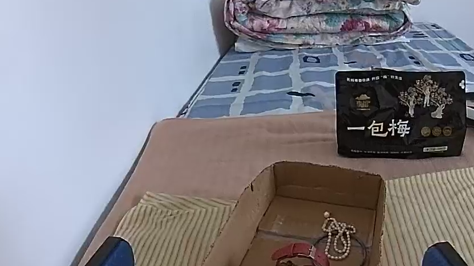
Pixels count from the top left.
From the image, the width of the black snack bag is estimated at 15.1 cm.
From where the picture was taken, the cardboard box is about 49.9 cm away.
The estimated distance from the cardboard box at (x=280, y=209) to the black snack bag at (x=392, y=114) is 25.5 cm.
